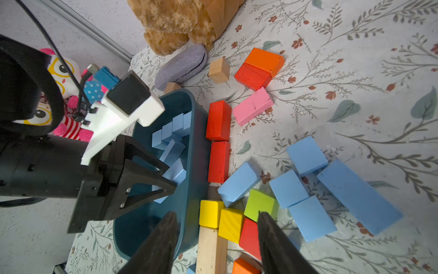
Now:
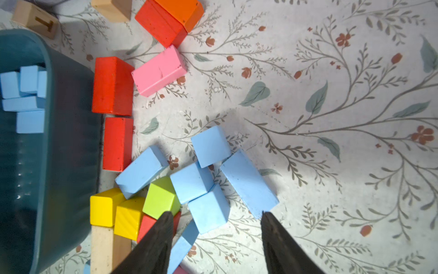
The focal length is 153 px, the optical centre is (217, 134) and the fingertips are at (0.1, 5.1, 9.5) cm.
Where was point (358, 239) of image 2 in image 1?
out of view
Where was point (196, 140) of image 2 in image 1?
[292, 150]
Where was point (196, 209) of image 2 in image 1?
[298, 214]
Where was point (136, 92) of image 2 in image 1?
[232, 124]
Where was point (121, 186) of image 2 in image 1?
[222, 195]
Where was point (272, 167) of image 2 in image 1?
[382, 179]
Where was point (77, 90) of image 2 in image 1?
[201, 123]
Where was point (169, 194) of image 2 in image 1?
[269, 198]
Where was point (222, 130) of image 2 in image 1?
[315, 141]
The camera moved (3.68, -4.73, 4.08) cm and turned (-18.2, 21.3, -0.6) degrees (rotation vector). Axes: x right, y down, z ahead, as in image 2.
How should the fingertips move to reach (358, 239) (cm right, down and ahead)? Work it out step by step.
In image 1: out of view, so can't triangulate
Depth by eye ≈ 14.5 cm
Right of the camera ≈ 13.4 cm
Down from the camera ≈ 9.3 cm
From the fingertips = (right, down, depth) − fingertips = (13.4, 9.3, 14.5) − (0.1, 5.1, 9.5) = (13.3, 4.2, 5.0) cm
Between the fingers? no
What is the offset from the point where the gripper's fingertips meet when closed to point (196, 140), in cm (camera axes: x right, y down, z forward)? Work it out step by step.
In image 1: (292, 150)
Lens distortion: small
With the camera's turn undone = (292, 150) rotated by (18.2, -21.3, 0.6) degrees = (230, 102)
Disparity in y = 102 − 140 = -38 px
Pixels from centre = 102 − 134 = -32 px
Depth = (focal length × move down − pixels from centre × move ahead) / disparity = (153 × (-4.73) − (-32) × 4.08) / (-38) = (-723.69 − (-130.56)) / (-38) = -593.13 / (-38) = 15.6 cm
Right of the camera = (x − centre x) × depth / focal length = (196 − 217) × 15.6 / 153 = -2.1 cm
Down from the camera = (y − centre y) × depth / focal length = (140 − 134) × 15.6 / 153 = 0.6 cm
From the fingertips = (right, down, depth) − fingertips = (-2.1, 0.6, 15.6) − (0.1, 5.1, 9.5) = (-2.2, -4.5, 6.1) cm
Between the fingers? no
